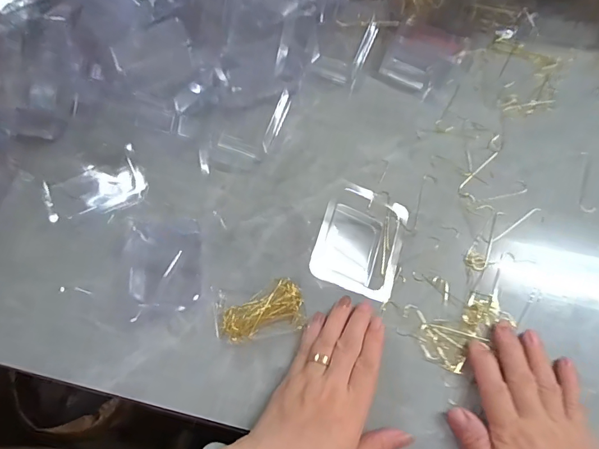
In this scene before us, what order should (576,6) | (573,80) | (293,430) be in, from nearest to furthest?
(293,430), (573,80), (576,6)

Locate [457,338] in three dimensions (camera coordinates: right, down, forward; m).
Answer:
(0.133, 0.097, 0.355)

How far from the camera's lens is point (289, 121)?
465mm

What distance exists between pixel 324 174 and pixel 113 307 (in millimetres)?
230

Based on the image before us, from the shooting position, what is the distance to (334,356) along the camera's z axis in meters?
0.331

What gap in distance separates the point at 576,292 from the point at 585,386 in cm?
8.2

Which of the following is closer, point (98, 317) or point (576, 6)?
point (98, 317)

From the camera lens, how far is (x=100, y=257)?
40.4 cm

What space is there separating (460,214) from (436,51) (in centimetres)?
18.4

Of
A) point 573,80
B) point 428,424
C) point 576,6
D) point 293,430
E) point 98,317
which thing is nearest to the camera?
point 293,430

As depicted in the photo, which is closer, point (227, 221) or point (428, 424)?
point (428, 424)

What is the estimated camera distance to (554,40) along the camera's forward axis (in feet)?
1.611

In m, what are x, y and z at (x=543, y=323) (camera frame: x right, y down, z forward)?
(0.208, 0.086, 0.359)

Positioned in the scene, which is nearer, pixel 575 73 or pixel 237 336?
pixel 237 336

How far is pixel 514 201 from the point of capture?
1.348ft

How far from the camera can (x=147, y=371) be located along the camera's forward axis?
36.6cm

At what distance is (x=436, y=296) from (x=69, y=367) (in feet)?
1.055

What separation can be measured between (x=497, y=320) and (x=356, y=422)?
0.153 metres

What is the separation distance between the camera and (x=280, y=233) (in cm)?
41.0

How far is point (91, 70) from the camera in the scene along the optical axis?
0.464 metres

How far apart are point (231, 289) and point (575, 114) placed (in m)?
0.381

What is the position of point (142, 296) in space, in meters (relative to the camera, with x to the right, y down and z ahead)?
(-0.137, 0.065, 0.385)

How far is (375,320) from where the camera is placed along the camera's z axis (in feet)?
1.148
